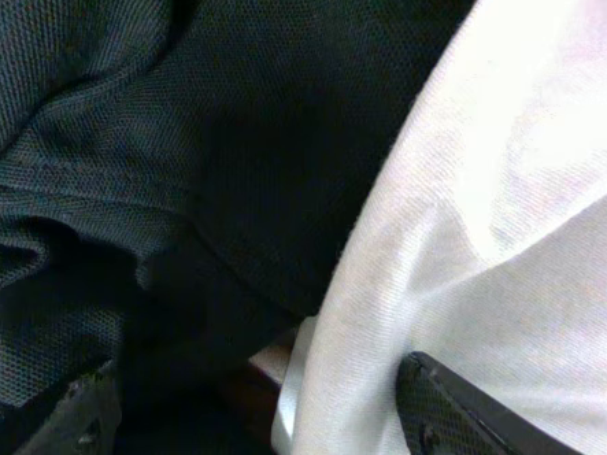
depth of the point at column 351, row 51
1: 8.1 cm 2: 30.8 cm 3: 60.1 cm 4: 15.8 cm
1: 8.1 cm
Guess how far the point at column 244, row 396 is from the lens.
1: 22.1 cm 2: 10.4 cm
2: 10.4 cm
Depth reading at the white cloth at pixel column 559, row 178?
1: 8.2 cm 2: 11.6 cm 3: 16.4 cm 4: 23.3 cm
1: 8.2 cm
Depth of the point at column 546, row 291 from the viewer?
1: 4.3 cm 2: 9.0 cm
2: 9.0 cm
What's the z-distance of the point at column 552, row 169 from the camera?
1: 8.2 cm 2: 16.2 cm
1: 8.2 cm
